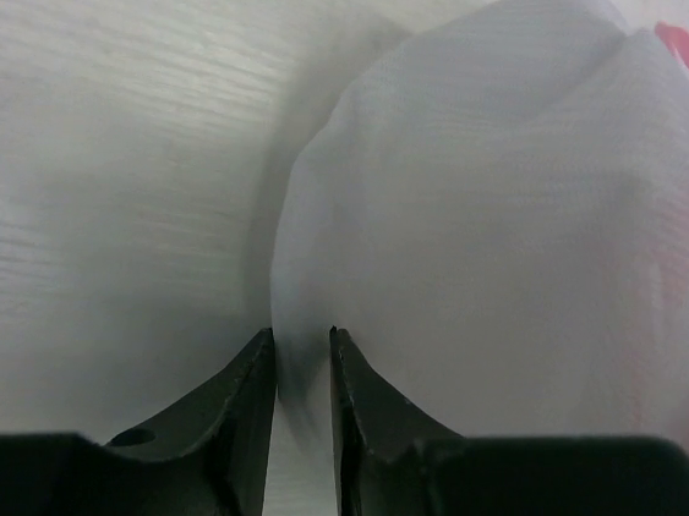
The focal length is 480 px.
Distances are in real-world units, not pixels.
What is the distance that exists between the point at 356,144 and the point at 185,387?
0.090m

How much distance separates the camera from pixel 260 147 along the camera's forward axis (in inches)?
5.27

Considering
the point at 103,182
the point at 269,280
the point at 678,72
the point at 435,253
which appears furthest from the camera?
the point at 678,72

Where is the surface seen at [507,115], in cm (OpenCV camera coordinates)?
(5.8, -5.0, 16.9)

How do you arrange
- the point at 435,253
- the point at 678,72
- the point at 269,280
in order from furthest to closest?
the point at 678,72, the point at 435,253, the point at 269,280

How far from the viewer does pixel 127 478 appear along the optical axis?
3.9 centimetres

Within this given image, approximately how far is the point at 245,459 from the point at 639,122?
8.15 inches

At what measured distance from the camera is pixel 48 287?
0.119 metres

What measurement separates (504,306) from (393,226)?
6.5 cm

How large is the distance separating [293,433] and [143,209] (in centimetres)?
9.0

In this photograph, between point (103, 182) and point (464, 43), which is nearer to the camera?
point (103, 182)

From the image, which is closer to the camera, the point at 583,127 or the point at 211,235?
the point at 211,235

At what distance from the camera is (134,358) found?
5.24 inches

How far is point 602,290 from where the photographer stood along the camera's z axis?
0.213m

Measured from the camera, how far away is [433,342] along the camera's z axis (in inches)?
6.98

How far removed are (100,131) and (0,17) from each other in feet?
0.097

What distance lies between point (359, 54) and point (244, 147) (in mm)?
44

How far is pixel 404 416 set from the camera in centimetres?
8.3

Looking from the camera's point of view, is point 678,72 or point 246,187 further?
point 678,72

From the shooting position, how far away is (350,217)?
15.1 cm

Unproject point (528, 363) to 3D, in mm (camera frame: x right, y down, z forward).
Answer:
(77, 45, 202)

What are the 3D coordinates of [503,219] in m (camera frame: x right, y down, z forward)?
(0.060, -0.015, 0.180)

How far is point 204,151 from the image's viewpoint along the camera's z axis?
12.8 cm
